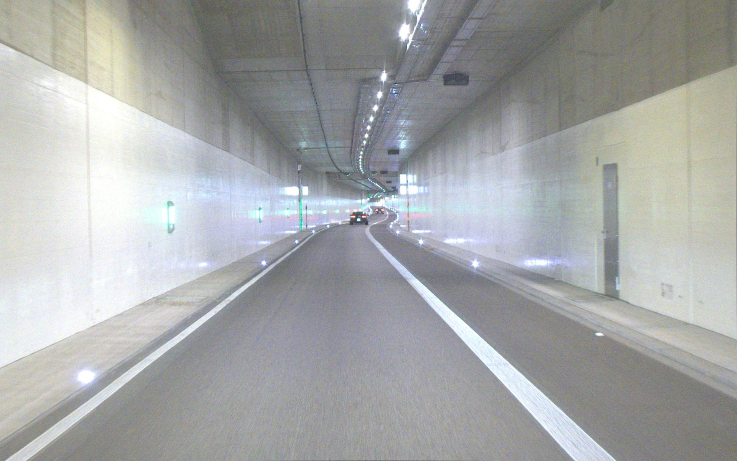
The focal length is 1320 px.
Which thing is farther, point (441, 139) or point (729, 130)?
point (441, 139)

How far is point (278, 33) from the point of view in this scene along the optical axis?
2987 cm

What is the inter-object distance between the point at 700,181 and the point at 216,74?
15977 mm

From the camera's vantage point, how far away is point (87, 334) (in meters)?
15.6

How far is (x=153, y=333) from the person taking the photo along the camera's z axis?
1614 centimetres

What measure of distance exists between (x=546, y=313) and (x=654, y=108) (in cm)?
338

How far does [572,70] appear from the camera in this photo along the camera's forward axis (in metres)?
26.3

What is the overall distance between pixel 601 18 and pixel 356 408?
13951 millimetres

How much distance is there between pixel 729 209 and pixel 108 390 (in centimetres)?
774

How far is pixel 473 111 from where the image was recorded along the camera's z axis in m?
47.4

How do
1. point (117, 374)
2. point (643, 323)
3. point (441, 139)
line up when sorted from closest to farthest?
point (117, 374), point (643, 323), point (441, 139)

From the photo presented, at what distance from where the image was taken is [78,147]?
600 inches

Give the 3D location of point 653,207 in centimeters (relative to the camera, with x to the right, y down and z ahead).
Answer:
(421, -27, 1924)

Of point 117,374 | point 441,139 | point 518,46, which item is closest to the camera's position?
point 117,374

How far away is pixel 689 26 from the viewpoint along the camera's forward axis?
55.4ft

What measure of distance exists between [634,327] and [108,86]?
294 inches

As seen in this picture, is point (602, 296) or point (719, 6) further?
point (602, 296)

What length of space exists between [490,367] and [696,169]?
5254 millimetres

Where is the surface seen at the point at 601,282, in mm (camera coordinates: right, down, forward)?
(4165, 1002, 23274)

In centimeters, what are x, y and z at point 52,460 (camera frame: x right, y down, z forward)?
(-196, 146, 824)

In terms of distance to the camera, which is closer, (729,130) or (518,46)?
(729,130)

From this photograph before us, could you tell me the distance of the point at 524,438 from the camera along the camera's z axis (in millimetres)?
8902

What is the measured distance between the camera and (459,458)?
8272mm
